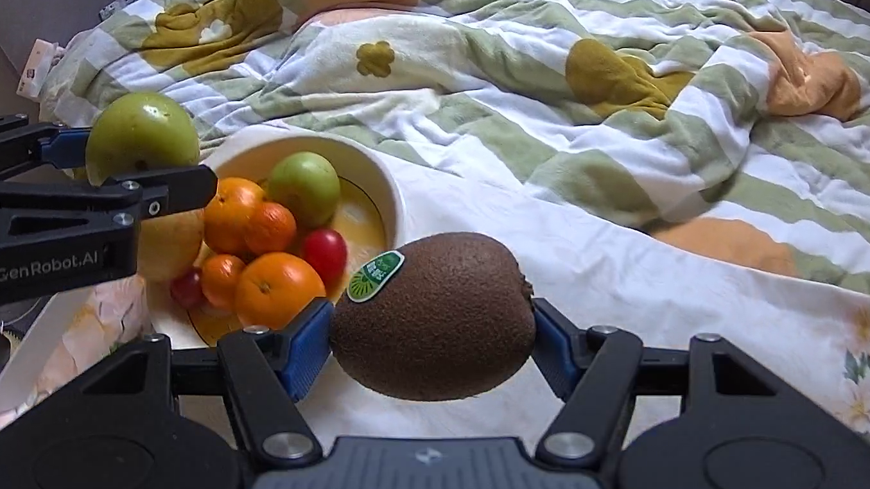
If the pale fruit at [301, 183] were shoved straight away from the brown kiwi, which way would it slide in the camera's view, right or left?
left
Scanning this photo from bottom to top, which of the pale fruit at [301, 183] or the brown kiwi do you reach last?
the pale fruit
Is pulling the pale fruit at [301, 183] to the right in the photo a way to move it away from the brown kiwi?
no
